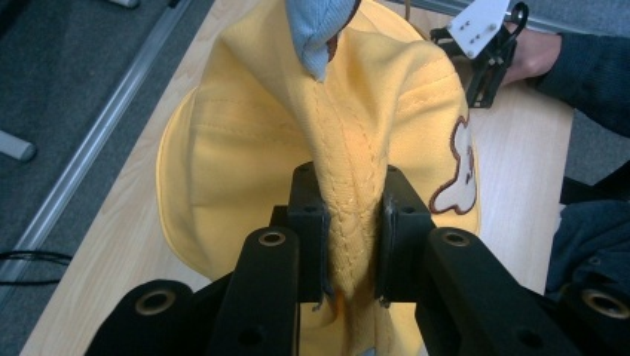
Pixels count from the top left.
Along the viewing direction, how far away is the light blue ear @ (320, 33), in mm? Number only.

77

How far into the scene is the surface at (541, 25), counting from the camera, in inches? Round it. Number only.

48

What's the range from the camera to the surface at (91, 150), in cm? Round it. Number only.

120

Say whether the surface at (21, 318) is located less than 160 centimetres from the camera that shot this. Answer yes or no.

Yes.

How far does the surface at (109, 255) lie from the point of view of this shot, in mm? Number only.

443

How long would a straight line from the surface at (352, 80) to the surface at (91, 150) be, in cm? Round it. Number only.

139

